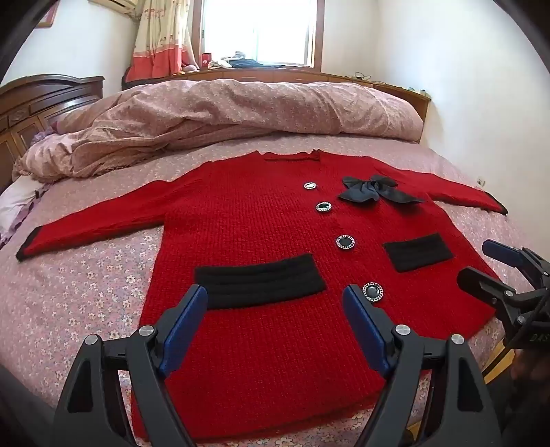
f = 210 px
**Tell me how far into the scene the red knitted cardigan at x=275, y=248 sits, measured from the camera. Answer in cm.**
approx. 22.6 cm

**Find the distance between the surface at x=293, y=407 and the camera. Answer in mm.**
approx. 107 mm

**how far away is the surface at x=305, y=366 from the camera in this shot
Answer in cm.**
approx. 13.2 cm

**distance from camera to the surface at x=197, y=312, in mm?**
approx. 97 mm

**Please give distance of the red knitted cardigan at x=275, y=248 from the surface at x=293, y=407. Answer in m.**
approx. 0.157 m

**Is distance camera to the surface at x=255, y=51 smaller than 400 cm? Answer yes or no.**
yes

